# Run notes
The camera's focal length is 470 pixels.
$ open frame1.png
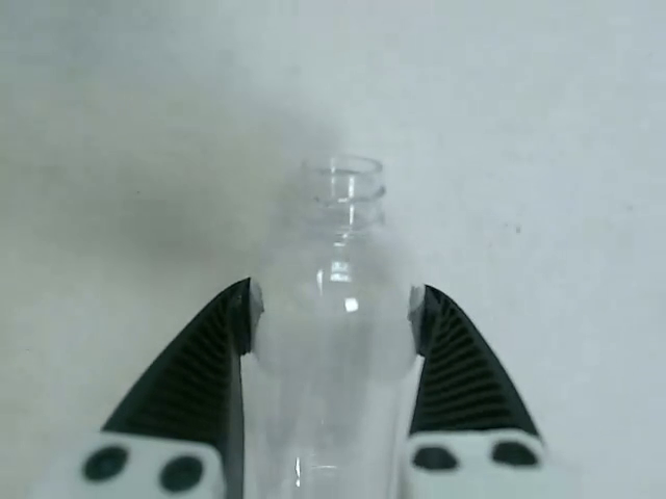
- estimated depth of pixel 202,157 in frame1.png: 14.7 centimeters
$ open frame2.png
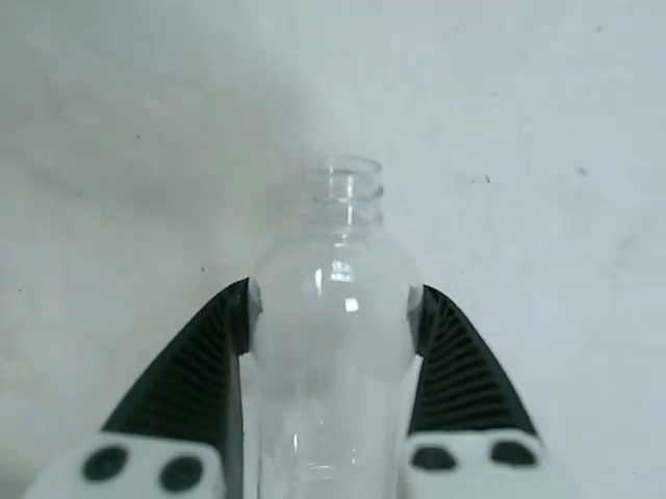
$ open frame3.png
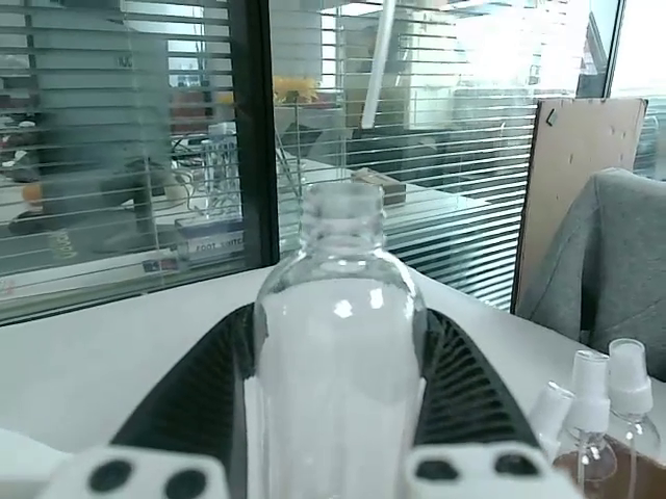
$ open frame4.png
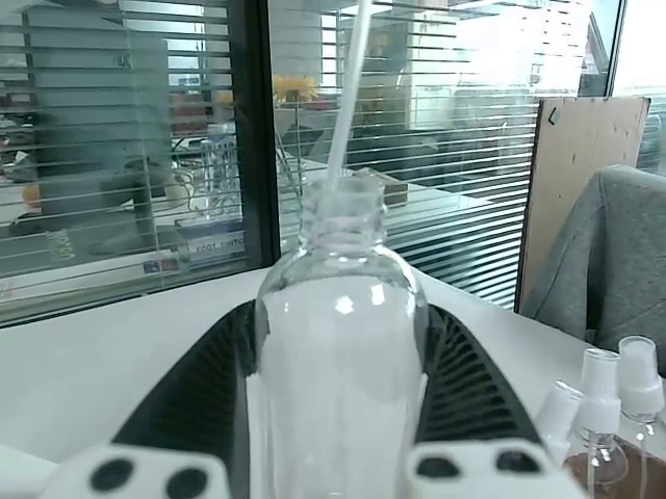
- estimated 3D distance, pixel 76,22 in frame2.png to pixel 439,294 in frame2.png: 12.8 centimeters
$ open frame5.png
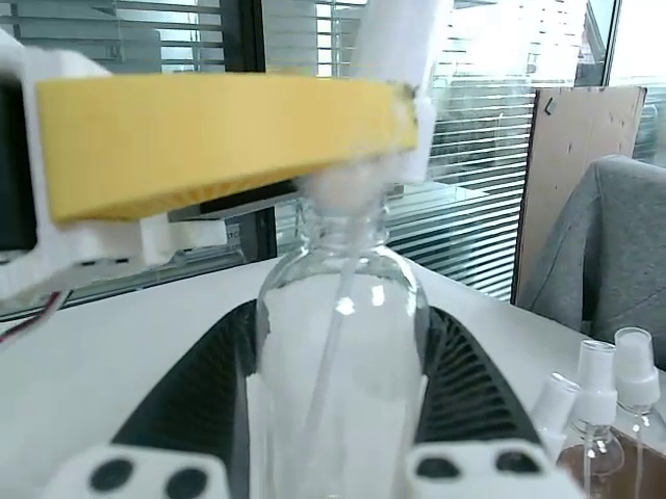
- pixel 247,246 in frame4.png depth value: 82.8 centimeters
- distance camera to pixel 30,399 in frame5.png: 45.3 centimeters
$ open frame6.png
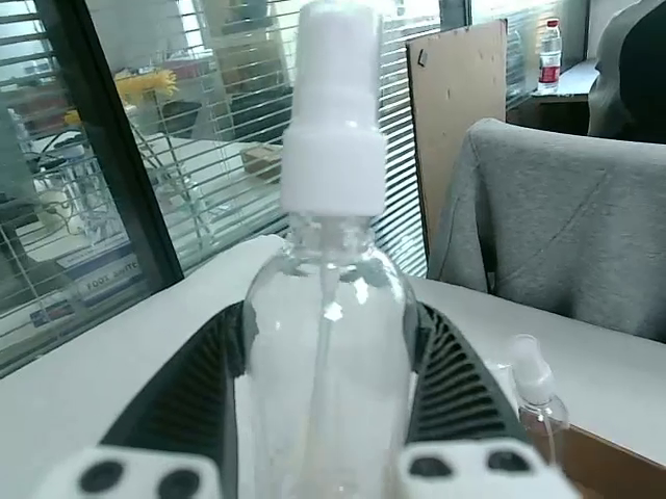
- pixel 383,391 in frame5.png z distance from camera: 12.2 centimeters
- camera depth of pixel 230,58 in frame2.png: 13.4 centimeters
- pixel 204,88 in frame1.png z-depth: 13.9 centimeters
